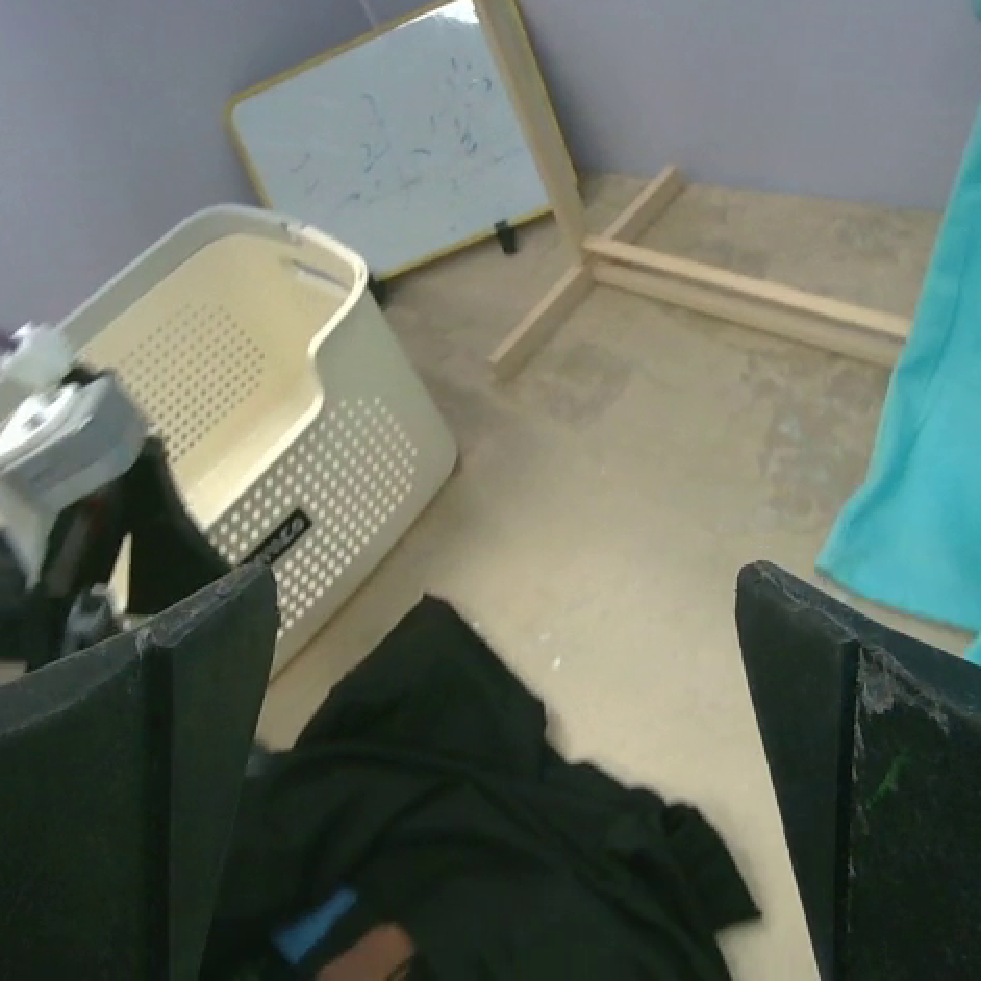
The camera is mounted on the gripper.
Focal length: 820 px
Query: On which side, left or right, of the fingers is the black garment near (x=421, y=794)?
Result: left
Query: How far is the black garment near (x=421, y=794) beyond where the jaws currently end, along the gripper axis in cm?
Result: 8
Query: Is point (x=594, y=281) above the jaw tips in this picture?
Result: yes
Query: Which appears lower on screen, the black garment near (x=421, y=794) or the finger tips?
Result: the black garment near (x=421, y=794)
